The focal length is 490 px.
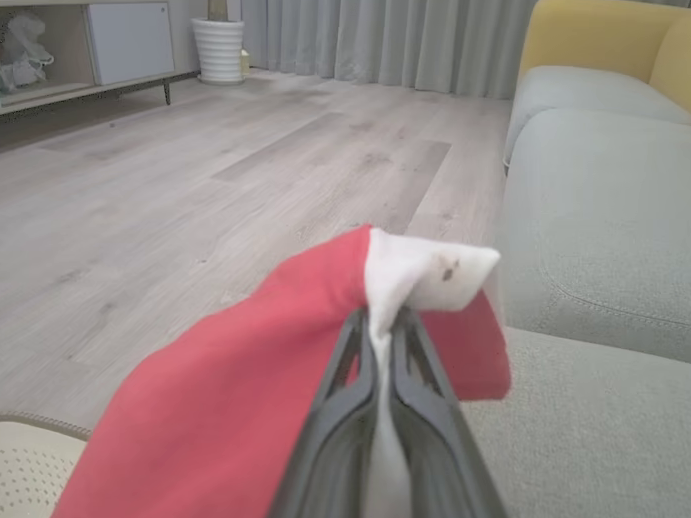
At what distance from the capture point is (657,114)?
4.817 feet

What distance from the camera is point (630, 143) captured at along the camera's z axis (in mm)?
1000

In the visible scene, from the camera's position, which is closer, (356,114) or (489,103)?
(356,114)

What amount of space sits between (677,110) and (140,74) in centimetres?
225.9

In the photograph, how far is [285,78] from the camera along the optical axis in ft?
11.852

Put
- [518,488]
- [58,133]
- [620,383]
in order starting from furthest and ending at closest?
[58,133]
[620,383]
[518,488]

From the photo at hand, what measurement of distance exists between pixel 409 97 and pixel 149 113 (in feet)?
5.448

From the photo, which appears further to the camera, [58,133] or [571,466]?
[58,133]

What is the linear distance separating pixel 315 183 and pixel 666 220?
1249 millimetres

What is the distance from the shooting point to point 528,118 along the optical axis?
153.1 cm

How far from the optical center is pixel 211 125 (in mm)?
2334

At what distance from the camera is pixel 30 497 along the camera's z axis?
616 millimetres

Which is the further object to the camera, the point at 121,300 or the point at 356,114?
the point at 356,114

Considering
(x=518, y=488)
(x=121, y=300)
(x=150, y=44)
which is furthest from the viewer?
(x=150, y=44)

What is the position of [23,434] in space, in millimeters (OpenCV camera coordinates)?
(-377, 207, 581)

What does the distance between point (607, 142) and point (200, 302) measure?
3.043ft

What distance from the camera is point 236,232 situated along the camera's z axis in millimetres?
1377

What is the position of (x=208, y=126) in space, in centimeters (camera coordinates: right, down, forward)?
(-62.9, -61.1, 232.9)

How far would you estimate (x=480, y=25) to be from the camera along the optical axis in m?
3.350

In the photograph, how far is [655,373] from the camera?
0.354 meters

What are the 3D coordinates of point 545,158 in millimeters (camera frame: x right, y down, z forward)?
(401, -202, 959)

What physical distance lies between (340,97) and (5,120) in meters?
1.777

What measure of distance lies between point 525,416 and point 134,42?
251.0cm
